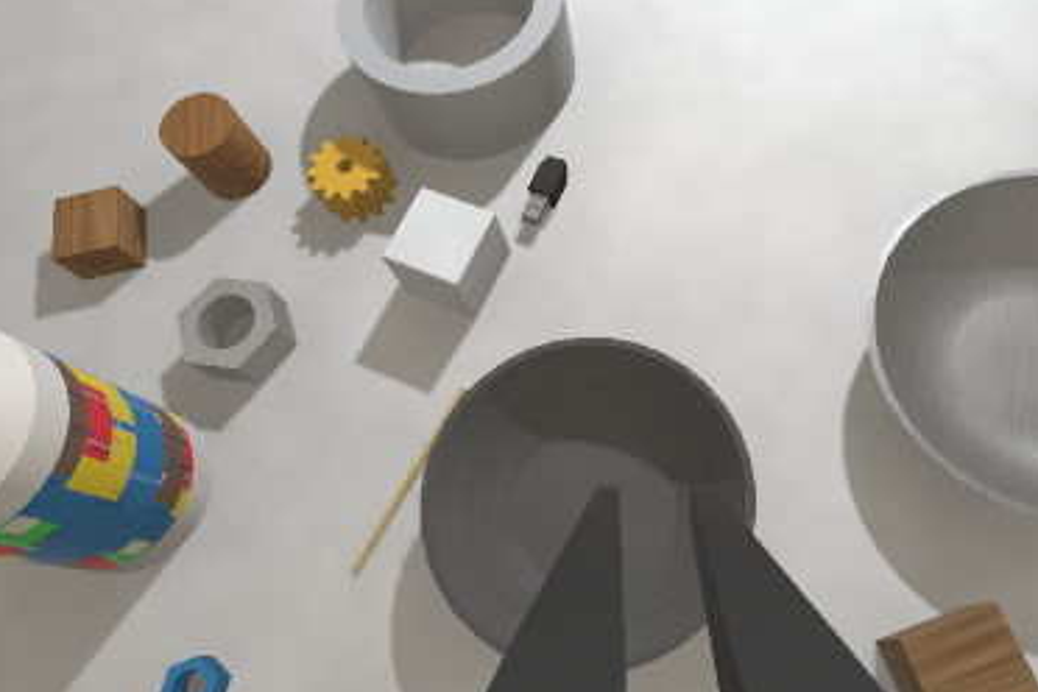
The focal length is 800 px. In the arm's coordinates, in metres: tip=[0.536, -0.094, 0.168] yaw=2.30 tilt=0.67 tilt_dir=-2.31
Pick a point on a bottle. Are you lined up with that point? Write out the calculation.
Bottle: pixel (37, 459)
Going straight down, the gripper lands at: (663, 564)
Gap right in the picture ~ -0.184 m
Gap up in the picture ~ 0.024 m
Picture right, in the arm's axes = (cos(yaw), sin(yaw)) = (cos(2.30), sin(2.30)) = (-0.666, 0.746)
Picture up, in the arm's axes = (-sin(yaw), cos(yaw)) = (-0.746, -0.666)
Move = gap right * picture right + gap up * picture up = -0.184 * (-0.666, 0.746) + 0.024 * (-0.746, -0.666) = (0.105, -0.153) m
New position = tip + move = (0.536, -0.094) + (0.105, -0.153) = (0.641, -0.247) m
Distance to move = sqrt(0.105**2 + (-0.153)**2) = 0.186 m
Lined up (within 0.02 m)? 0.186 >= 0.02, so no
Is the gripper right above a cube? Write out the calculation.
Cube: pixel (964, 676)
Going straight down, the gripper lands at: (663, 564)
Gap right in the picture ~ 0.093 m
Gap up in the picture ~ -0.037 m
Picture right, in the arm's axes = (cos(yaw), sin(yaw)) = (cos(2.30), sin(2.30)) = (-0.666, 0.746)
Picture up, in the arm's axes = (-sin(yaw), cos(yaw)) = (-0.746, -0.666)
Move = gap right * picture right + gap up * picture up = 0.093 * (-0.666, 0.746) + (-0.037) * (-0.746, -0.666) = (-0.034, 0.094) m
New position = tip + move = (0.536, -0.094) + (-0.034, 0.094) = (0.502, 0.000) m
Distance to move = sqrt((-0.034)**2 + 0.094**2) = 0.100 m
Lined up (within 0.02 m)? 0.100 >= 0.02, so no
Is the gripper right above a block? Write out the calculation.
Block: pixel (447, 252)
Going straight down, the gripper lands at: (663, 564)
Gap right in the picture ~ -0.082 m
Gap up in the picture ~ 0.119 m
Picture right, in the arm's axes = (cos(yaw), sin(yaw)) = (cos(2.30), sin(2.30)) = (-0.666, 0.746)
Picture up, in the arm's axes = (-sin(yaw), cos(yaw)) = (-0.746, -0.666)
Move = gap right * picture right + gap up * picture up = -0.082 * (-0.666, 0.746) + 0.119 * (-0.746, -0.666) = (-0.034, -0.140) m
New position = tip + move = (0.536, -0.094) + (-0.034, -0.140) = (0.502, -0.234) m
Distance to move = sqrt((-0.034)**2 + (-0.140)**2) = 0.144 m
Lined up (within 0.02 m)? 0.144 >= 0.02, so no
